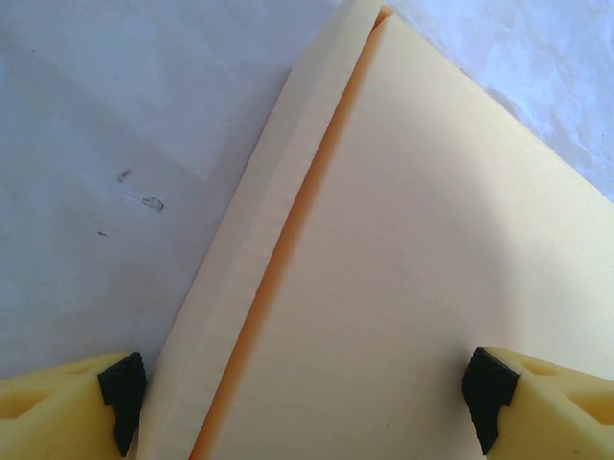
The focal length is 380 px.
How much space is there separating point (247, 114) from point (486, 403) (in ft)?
0.31

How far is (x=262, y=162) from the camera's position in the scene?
87 millimetres

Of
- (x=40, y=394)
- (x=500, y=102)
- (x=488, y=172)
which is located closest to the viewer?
(x=40, y=394)

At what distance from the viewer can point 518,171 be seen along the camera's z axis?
9.5cm

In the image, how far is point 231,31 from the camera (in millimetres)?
104

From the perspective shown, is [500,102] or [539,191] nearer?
[539,191]

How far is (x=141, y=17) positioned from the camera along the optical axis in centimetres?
9.4

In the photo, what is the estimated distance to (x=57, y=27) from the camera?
0.09 m

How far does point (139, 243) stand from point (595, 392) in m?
0.10

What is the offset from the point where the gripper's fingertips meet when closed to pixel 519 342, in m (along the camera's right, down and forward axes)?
(0.056, -0.006, 0.003)

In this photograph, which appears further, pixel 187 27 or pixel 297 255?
pixel 187 27

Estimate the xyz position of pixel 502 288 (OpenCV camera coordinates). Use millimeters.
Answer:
(50, 14, 94)

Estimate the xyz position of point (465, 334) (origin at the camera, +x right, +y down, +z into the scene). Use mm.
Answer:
(40, 24, 90)

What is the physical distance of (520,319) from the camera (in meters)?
0.10

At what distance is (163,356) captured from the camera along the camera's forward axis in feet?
0.29

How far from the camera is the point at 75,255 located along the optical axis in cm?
8.8

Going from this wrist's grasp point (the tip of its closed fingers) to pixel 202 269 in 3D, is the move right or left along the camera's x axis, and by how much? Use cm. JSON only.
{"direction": "left", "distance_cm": 2.5}

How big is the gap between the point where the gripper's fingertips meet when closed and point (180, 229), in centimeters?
4.8

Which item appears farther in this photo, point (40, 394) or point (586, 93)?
point (586, 93)

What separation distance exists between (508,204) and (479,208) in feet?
0.03

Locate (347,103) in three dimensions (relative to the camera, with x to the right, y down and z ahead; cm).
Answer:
(1.0, -2.7, 7.8)

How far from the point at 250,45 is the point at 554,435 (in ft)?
0.37

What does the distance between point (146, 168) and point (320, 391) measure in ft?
0.22

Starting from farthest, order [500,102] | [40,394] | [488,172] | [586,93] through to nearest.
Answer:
[586,93] > [500,102] > [488,172] > [40,394]

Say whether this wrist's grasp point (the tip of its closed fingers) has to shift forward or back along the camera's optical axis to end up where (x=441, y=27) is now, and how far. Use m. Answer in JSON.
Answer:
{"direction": "forward", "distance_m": 0.042}

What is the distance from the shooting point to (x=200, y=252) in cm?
10.0

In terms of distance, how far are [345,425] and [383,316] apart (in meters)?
0.02
